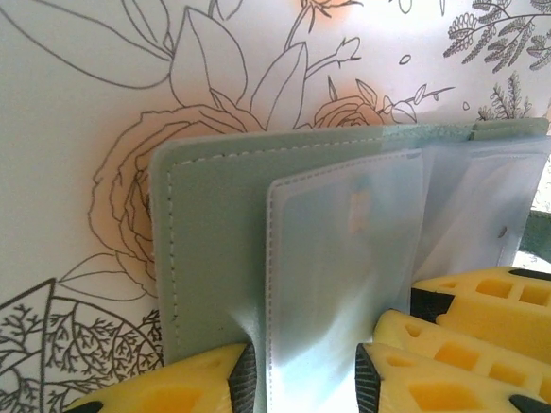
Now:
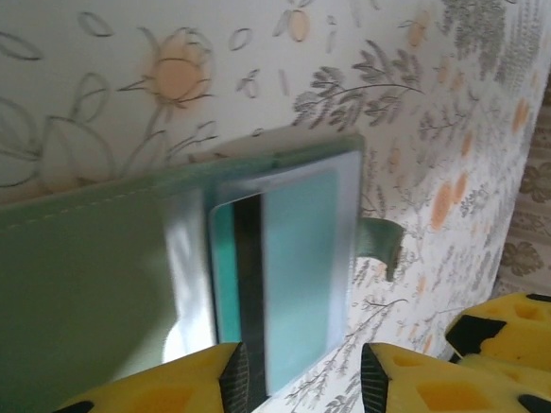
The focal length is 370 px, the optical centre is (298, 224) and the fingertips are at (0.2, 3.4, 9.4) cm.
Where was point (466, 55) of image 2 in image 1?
out of view
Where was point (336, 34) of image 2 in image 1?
out of view
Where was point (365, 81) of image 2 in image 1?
[535, 8]
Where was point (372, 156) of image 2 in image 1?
[525, 109]
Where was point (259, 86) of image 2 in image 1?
out of view
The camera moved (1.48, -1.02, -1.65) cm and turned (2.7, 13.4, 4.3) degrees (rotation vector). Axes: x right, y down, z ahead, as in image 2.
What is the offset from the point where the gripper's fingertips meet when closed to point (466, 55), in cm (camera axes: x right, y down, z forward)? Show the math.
Match in image 1: out of view, so can't triangulate
Estimated depth ≈ 24.2 cm
Right of the camera ≈ 11.2 cm
Down from the camera ≈ -11.2 cm
From the fingertips = (right, down, depth) − fingertips = (11.2, -11.2, 24.2) − (0.2, 3.4, 9.4) = (11.0, -14.6, 14.8) cm
Between the fingers? no
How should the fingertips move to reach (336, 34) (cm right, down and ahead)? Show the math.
Match in image 1: out of view, so can't triangulate
Estimated depth ≈ 13.5 cm
Right of the camera = (x − centre x) × depth ÷ focal length = (336 − 298) × 13.5 ÷ 370 = 1.4 cm
Down from the camera = (y − centre y) × depth ÷ focal length = (34 − 224) × 13.5 ÷ 370 = -6.9 cm
From the fingertips = (right, down, depth) − fingertips = (1.4, -6.9, 13.5) − (0.2, 3.4, 9.4) = (1.2, -10.3, 4.1) cm
Between the fingers? no
